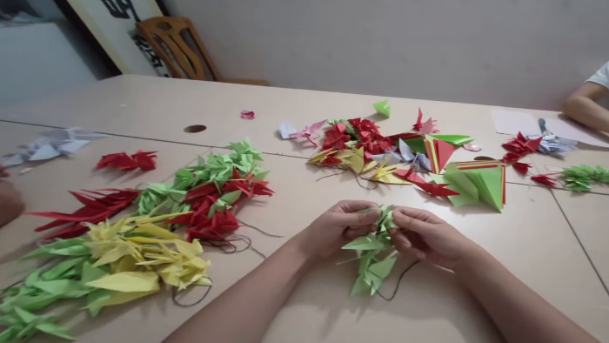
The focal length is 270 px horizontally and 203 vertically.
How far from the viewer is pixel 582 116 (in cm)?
68.2

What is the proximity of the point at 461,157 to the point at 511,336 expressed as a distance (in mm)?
458

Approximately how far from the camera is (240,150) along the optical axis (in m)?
0.587

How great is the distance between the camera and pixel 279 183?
1.766ft

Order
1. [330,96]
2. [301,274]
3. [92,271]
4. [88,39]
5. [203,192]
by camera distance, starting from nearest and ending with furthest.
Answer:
[301,274] → [92,271] → [203,192] → [330,96] → [88,39]

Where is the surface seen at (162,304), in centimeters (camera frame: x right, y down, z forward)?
(-16.7, 21.1, 35.3)

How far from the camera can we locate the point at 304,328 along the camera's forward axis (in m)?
0.294

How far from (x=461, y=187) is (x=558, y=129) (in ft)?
1.716

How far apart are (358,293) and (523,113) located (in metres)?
0.900

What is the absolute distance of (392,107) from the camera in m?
0.816

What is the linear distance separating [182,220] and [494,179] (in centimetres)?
51.9

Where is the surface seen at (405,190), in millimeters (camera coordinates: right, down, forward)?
(191, 46, 492)

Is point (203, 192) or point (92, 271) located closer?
point (92, 271)

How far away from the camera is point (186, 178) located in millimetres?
495

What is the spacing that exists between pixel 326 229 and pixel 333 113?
22.85 inches

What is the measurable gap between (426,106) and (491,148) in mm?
291

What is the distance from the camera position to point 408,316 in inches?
11.27

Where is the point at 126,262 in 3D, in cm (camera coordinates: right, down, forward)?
(-22.4, 15.6, 39.0)

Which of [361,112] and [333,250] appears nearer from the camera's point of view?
[333,250]

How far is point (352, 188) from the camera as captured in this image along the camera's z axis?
0.512 meters

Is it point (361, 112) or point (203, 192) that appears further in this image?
point (361, 112)

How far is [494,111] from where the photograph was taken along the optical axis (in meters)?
0.789

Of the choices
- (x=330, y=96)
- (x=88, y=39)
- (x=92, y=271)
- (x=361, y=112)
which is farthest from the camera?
(x=88, y=39)
